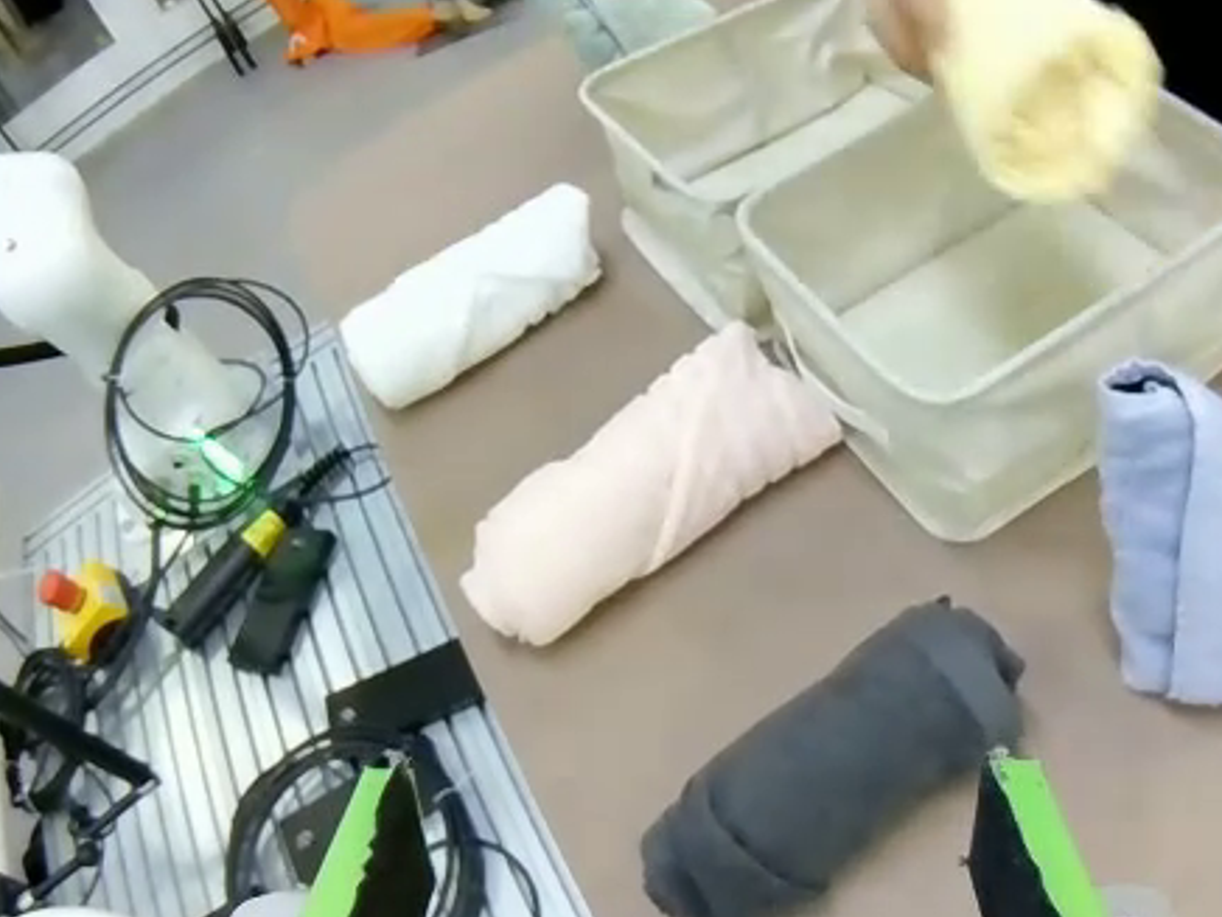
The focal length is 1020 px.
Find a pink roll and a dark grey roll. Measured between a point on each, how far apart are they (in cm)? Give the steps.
Pink roll: at (724, 422), depth ~ 60.6 cm
Dark grey roll: at (760, 828), depth ~ 44.9 cm
Difference in the image plane ~ 19.6 cm
Depth difference = 60.6 - 44.9 = 15.7 cm
Straight-line distance = sqrt(difference in the image plane**2 + depth difference**2) = sqrt(19.6**2 + 15.7**2) = 25.1 cm
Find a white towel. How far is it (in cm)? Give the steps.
Pixel: (489, 287)
Edge pixels: (356, 372), (588, 225)
Apparent size = sqrt((588 - 356)**2 + (372 - 225)**2) = 275 px
Real size ~ 20.9 cm
Depth = focal length * real size / apparent size = 1020 * 20.9 / 275 = 77.5 cm
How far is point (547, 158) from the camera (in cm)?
94.1
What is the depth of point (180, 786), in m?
0.81
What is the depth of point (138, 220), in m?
3.12
